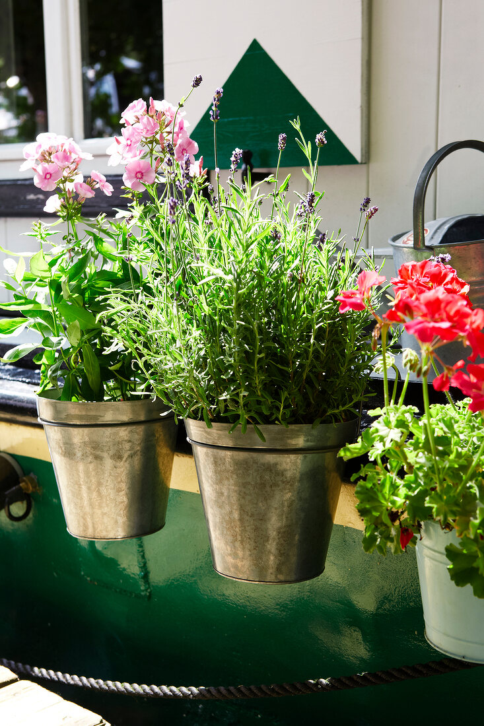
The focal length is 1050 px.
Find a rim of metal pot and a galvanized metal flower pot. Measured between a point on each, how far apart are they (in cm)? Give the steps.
Rim of metal pot: pixel (274, 435), depth: about 108.4 cm
Galvanized metal flower pot: pixel (269, 496), depth: about 109.9 cm
Gap across the image: about 6.5 cm
Depth gap = 109.9 - 108.4 = 1.5 cm
Total distance = sqrt(gap across the image^2 + depth gap^2) = sqrt(6.5^2 + 1.5^2) = 6.7 cm
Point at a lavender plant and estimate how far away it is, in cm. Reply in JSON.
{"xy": [244, 300], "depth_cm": 107.6}
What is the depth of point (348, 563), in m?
1.46
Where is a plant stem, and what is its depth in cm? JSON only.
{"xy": [428, 423], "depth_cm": 98.2}
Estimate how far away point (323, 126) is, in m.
1.66
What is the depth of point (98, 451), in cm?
123.0
